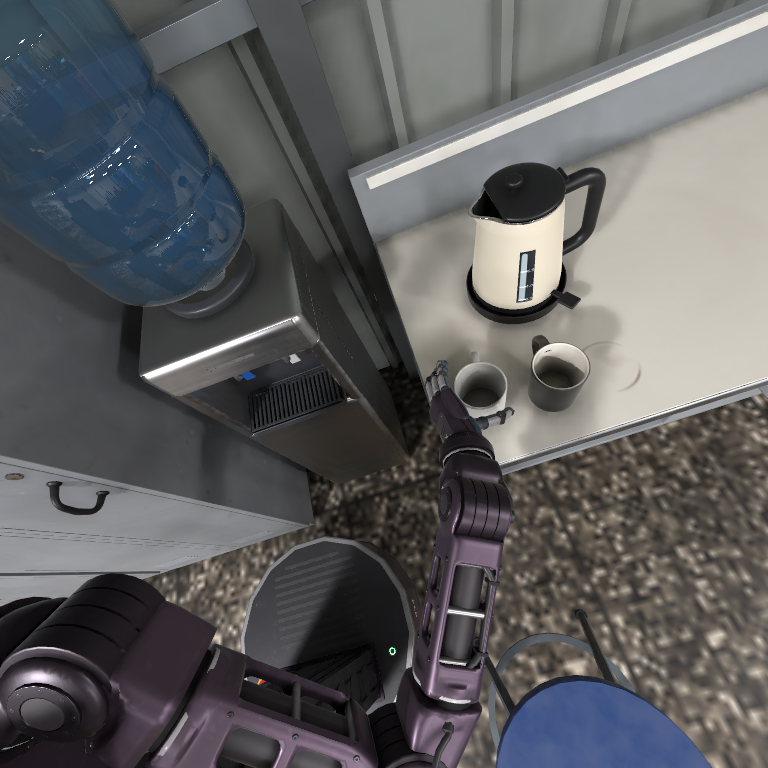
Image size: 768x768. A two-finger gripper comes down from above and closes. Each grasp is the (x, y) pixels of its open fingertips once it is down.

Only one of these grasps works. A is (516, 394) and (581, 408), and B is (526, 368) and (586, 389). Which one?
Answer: B

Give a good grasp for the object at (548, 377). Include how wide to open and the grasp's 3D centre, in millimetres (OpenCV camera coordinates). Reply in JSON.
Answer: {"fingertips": [[524, 379], [582, 396]], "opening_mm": 90, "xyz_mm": [275, 6, 624]}

